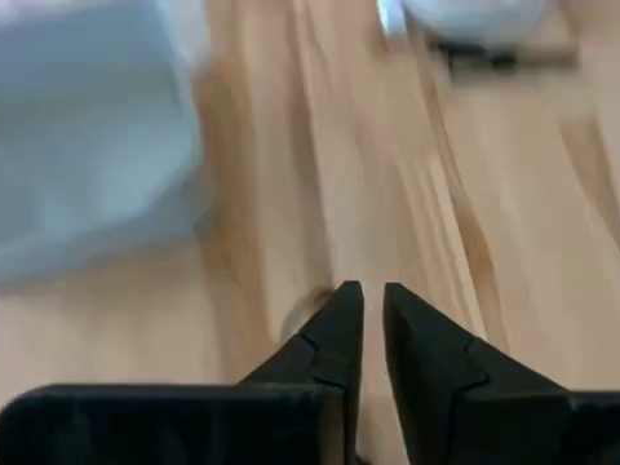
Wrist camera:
- Depth check: which is nearer the camera, the spot at pixel (402, 328) or the spot at pixel (45, 82)?
- the spot at pixel (402, 328)
- Let me know the depth of the spot at pixel (61, 158).
- 306 mm
- From where the camera sits, does the spot at pixel (411, 118) lie nearer than the spot at pixel (570, 380)? Answer yes or no.
- no
- Find the distance between the spot at pixel (434, 269) and the camera.
- 269 mm
- what depth is the spot at pixel (239, 291) at
- 272 mm
